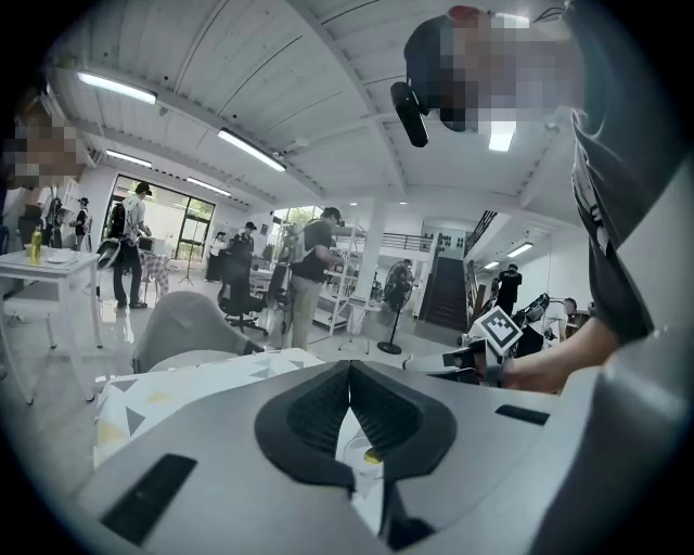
Question: Out of the point at x=385, y=320 and the point at x=304, y=358, which is closer in? Reply in plain English.
Answer: The nearer one is the point at x=304, y=358.

Question: Measure the straight-line distance from the point at x=304, y=358 to the point at x=262, y=334. Use cm. Reply in plain English.
Answer: About 178 cm apart.

Question: Find the depth of the point at x=220, y=256. Use cm. Reply in plain English.
Answer: About 154 cm.

Question: Report the point-to-point distance between the point at x=220, y=256 and the point at x=232, y=189. Use cm. Reply in plain English.
Answer: 348 cm or so.

